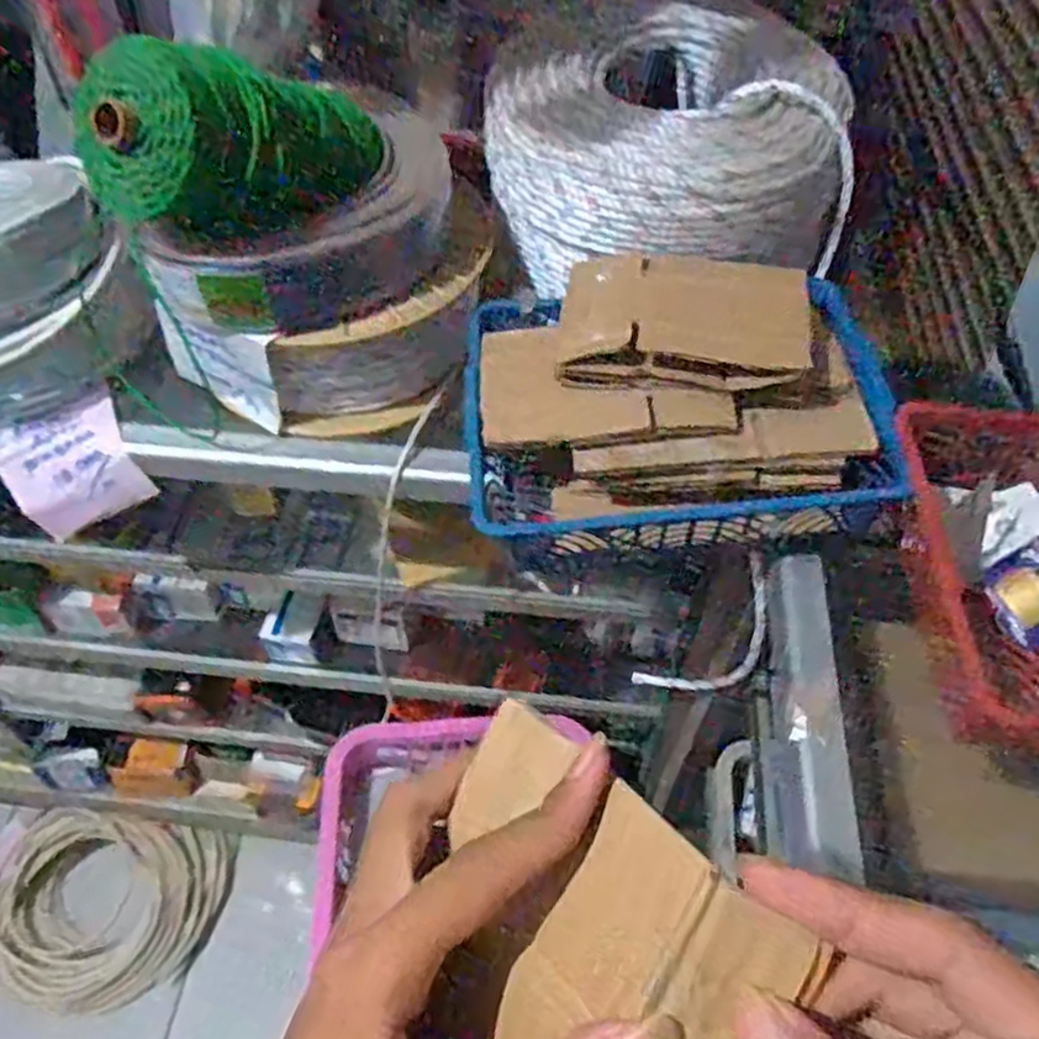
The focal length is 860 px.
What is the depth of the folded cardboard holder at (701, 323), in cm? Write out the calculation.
Endpoints: (560, 315), (812, 331)
True size ~ 18.5 cm
Size in the image = sqrt((812 - 560)**2 + (331 - 315)**2) = 253 px
Depth = focal length * true size / size in the image = 860 * 18.5 / 253 = 62.9 cm
